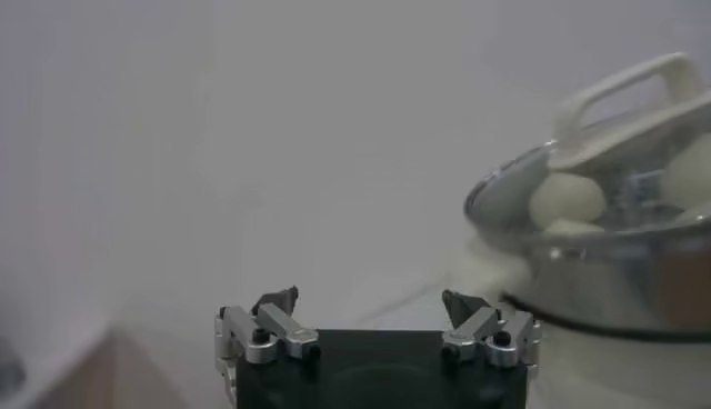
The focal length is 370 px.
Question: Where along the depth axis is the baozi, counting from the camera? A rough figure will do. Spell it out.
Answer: Three hundred eighty millimetres

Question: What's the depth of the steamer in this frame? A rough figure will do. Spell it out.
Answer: Two hundred fifteen millimetres

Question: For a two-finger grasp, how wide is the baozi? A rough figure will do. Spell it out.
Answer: Forty-nine millimetres

